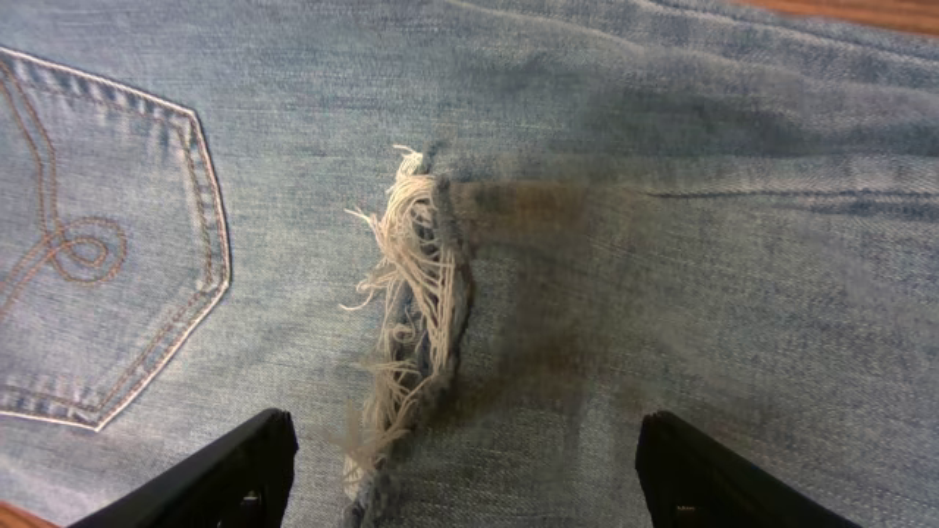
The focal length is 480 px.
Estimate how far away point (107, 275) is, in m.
0.16
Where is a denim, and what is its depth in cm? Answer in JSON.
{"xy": [725, 301], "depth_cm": 12.6}
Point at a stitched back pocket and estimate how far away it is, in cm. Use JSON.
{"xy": [115, 266], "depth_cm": 16.3}
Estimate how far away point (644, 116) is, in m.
0.14
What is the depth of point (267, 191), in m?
0.15
